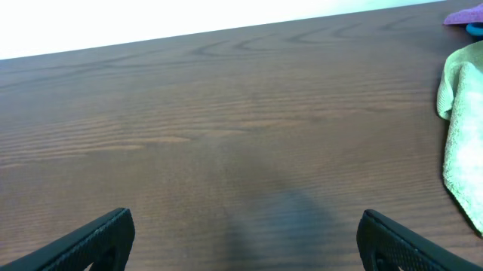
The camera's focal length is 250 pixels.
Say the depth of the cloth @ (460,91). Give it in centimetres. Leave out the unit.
32
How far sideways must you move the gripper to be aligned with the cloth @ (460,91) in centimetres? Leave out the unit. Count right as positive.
+28
